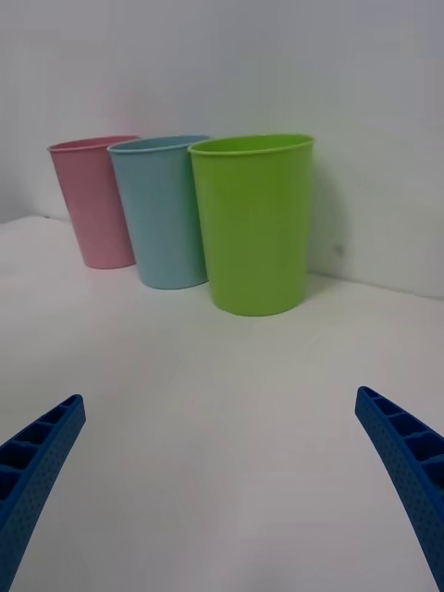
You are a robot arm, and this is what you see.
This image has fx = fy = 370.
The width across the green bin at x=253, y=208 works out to 142 mm.
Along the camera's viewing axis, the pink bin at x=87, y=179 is 618 mm out.
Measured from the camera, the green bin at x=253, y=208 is 439 mm away.
